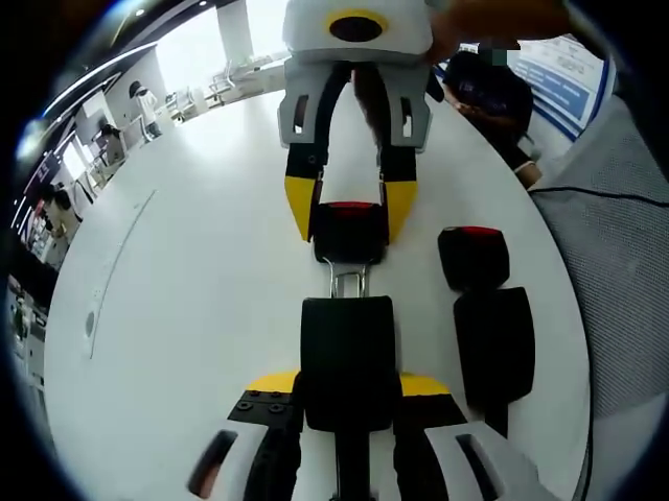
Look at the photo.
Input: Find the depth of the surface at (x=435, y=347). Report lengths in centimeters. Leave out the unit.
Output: 13.4
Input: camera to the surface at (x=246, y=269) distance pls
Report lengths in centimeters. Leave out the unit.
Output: 16.8
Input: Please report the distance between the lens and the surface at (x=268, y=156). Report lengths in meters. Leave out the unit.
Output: 0.254
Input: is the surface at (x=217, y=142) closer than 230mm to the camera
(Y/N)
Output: N
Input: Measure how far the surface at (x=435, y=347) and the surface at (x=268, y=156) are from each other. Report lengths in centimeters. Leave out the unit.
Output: 28.4
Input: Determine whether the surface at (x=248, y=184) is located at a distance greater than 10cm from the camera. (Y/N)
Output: Y
